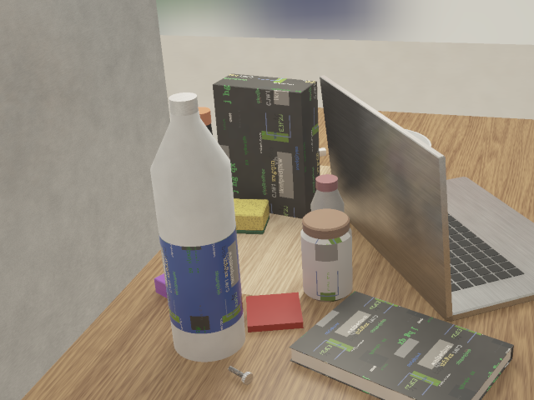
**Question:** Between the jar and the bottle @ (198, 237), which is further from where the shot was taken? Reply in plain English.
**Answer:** My answer is the jar.

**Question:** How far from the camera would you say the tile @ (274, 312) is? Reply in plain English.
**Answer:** Somewhere near 97.9 centimetres.

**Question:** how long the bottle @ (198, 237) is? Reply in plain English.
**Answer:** I'd guess 31.6 centimetres.

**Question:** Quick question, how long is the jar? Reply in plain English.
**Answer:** 11.8 centimetres, roughly.

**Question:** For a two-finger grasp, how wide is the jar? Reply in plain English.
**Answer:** 6.3 centimetres wide.

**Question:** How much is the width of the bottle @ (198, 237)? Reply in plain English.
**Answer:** About 8.4 centimetres across.

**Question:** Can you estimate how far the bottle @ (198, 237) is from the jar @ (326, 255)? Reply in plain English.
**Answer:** Best guess: 20.2 centimetres.

